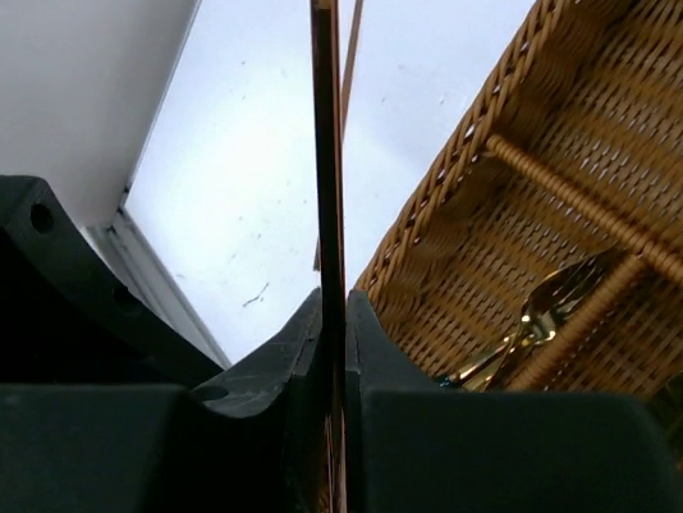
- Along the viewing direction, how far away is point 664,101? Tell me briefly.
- 236 millimetres.
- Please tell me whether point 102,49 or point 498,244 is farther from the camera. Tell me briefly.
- That's point 102,49.
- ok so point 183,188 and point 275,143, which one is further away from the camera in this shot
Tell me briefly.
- Point 183,188.
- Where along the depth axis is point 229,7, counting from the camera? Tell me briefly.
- It's roughly 489 millimetres from the lens.
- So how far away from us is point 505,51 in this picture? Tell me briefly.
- Approximately 234 millimetres.
